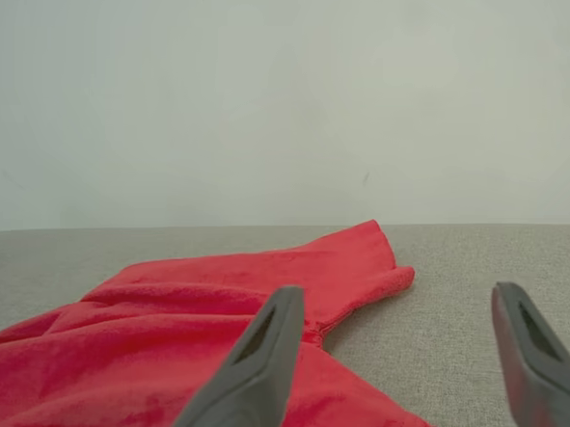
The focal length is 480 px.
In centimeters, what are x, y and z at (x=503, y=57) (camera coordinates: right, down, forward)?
(27.0, -20.0, 57.2)

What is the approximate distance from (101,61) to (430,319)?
64.5 centimetres

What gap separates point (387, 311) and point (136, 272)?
0.171 meters

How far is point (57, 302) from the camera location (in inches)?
16.91

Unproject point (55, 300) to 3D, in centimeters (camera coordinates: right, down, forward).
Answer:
(-18.2, 7.3, 43.4)

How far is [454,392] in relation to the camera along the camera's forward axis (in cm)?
23.9

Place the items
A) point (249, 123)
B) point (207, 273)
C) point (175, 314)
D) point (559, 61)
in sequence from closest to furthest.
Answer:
point (175, 314) < point (207, 273) < point (559, 61) < point (249, 123)

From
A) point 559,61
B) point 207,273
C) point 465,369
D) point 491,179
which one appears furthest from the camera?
point 491,179

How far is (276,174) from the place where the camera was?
73.5 cm

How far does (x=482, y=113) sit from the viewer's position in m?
0.599

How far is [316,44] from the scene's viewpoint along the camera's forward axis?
655mm

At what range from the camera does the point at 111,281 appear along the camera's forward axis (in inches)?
13.46

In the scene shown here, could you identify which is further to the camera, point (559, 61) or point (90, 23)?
point (90, 23)

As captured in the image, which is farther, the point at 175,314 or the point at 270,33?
the point at 270,33

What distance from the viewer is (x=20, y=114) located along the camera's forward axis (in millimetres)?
857

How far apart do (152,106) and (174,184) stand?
0.114 metres

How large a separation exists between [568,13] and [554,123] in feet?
0.418

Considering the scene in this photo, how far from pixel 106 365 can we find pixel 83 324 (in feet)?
0.156

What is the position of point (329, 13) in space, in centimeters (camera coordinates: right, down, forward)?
(6.0, -25.0, 63.7)

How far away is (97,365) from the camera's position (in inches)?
10.83

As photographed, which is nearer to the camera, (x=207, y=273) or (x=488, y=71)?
(x=207, y=273)

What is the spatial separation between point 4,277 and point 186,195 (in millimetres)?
323

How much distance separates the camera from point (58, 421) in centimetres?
23.4
